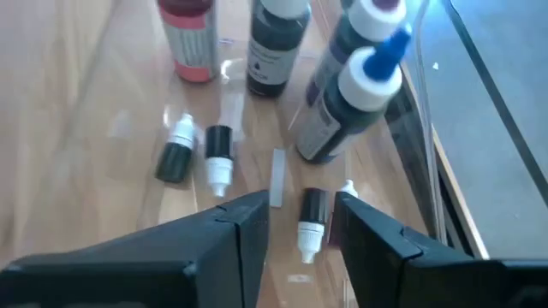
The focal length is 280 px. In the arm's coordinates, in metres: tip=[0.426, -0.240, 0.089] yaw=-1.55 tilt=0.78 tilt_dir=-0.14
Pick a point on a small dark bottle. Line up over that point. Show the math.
Small dark bottle: pixel (310, 216)
Where the gripper would land: (274, 232)
Error right in the picture ≈ 0.022 m
Error up in the picture ≈ 0.010 m
Picture right, in the arm's axes = (cos(yaw), sin(yaw)) = (cos(-1.55), sin(-1.55)) = (0.021, -1.000)
Picture up, in the arm's axes = (-sin(yaw), cos(yaw)) = (1.000, 0.021)
Move = error right · picture right + error up · picture up = 0.022 · (0.021, -1.000) + 0.010 · (1.000, 0.021) = (0.010, -0.022) m
Target = tip + move = (0.426, -0.240) + (0.010, -0.022) = (0.436, -0.262) m
Length of the move = √(0.010² + (-0.022)²) = 0.024 m
Lined up before moving (within 0.02 m)? 0.024 ≥ 0.02, so no
